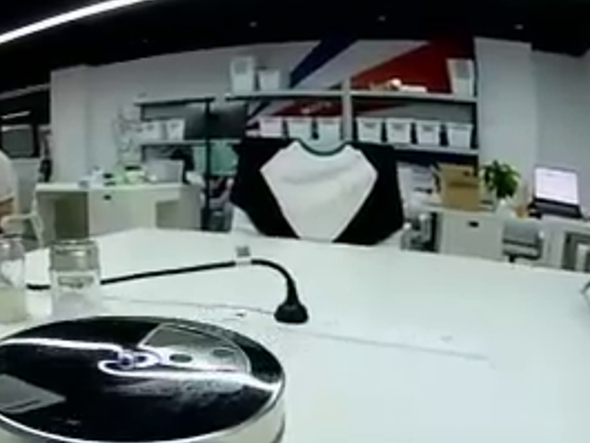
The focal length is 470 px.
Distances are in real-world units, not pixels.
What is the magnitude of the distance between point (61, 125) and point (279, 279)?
6093 millimetres

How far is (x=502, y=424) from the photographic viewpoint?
28.9 cm

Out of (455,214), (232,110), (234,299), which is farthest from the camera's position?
(232,110)

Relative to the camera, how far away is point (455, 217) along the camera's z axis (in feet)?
8.664

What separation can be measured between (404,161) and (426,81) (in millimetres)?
929

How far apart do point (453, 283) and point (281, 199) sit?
2.095ft

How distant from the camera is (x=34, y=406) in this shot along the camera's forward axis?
0.057 meters

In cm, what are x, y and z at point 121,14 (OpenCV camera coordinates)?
(-188.1, -255.7, 500.4)

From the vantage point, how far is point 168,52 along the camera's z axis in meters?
5.445

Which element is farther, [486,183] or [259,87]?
[259,87]

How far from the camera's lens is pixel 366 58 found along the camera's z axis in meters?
4.991

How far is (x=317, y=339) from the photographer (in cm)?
43.6

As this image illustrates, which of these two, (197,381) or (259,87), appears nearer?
(197,381)

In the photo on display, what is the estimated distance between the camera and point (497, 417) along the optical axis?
0.298m

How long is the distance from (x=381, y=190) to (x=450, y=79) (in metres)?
3.940

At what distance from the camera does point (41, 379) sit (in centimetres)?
6.4

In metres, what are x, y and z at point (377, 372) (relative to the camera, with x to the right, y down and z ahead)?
(0.072, 0.118, 0.367)

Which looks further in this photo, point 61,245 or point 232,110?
point 232,110

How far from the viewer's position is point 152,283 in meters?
0.602

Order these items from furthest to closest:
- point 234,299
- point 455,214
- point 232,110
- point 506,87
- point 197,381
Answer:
point 506,87 > point 232,110 > point 455,214 > point 234,299 > point 197,381

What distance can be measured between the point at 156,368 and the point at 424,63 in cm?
524.3

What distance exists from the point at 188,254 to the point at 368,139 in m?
4.248

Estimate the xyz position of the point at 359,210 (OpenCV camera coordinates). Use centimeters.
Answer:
(17.4, -3.2, 125.2)
